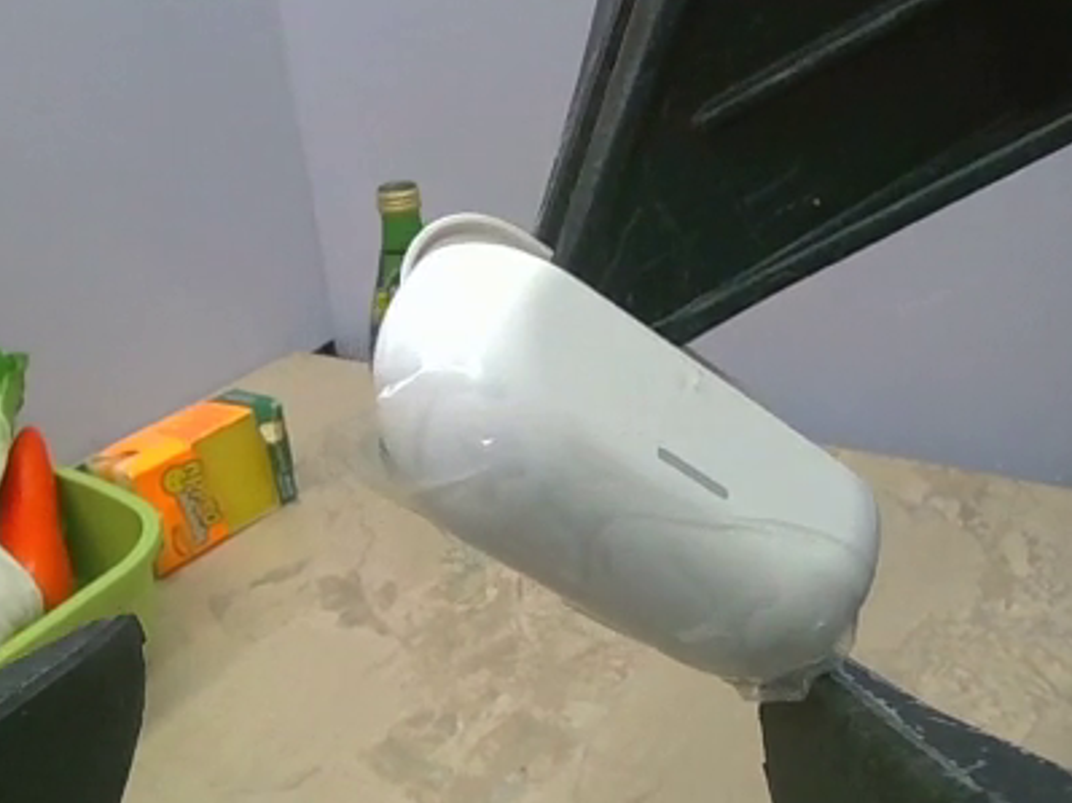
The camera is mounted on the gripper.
A gripper closing on the white charging case needs an opening of about 2.9 cm.
Measured along its longest side, the white charging case is about 6.3 cm.
By my estimate, the white charging case is 10.1 cm from the camera.
